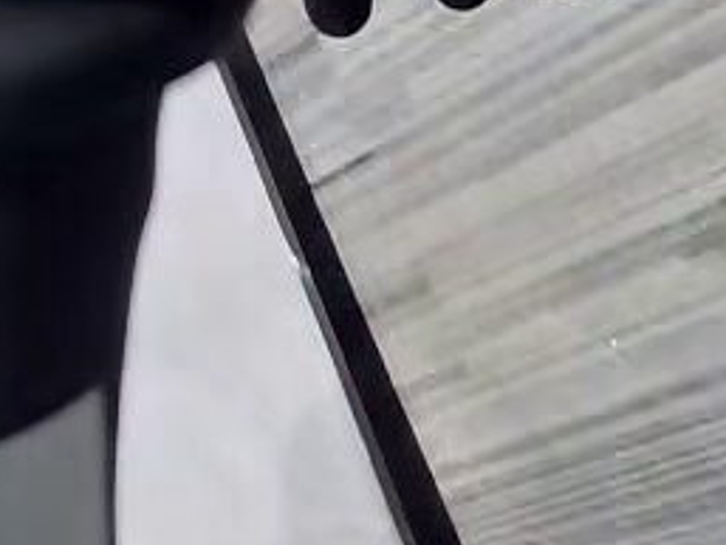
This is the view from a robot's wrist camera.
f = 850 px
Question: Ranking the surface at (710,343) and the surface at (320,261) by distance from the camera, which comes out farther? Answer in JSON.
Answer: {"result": "surface at (320,261)"}

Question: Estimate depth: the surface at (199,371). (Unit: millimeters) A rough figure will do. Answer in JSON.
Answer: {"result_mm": 664}

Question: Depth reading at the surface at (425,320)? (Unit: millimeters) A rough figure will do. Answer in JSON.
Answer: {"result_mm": 718}

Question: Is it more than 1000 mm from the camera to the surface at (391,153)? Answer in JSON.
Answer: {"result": false}

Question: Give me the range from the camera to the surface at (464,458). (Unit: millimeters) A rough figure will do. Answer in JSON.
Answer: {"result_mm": 713}

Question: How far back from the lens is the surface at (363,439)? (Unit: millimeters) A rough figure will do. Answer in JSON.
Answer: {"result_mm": 751}

